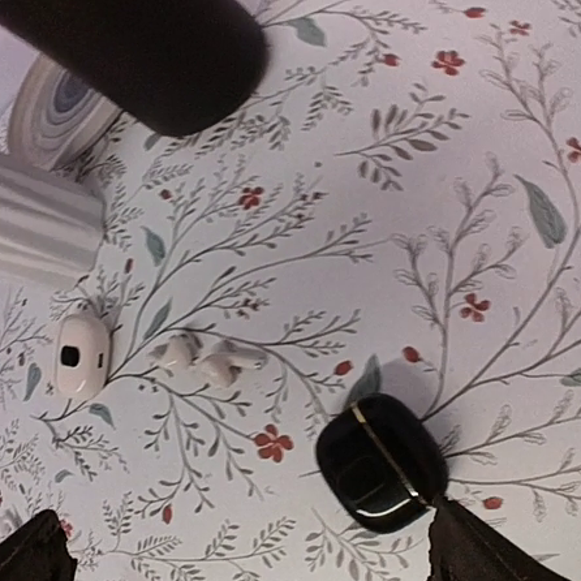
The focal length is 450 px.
What lateral and vertical jog brings the TCP onto the line toward the black cylinder?
left 3.3 cm and up 11.5 cm

What depth does the camera see the black cylinder at?
20.2 cm

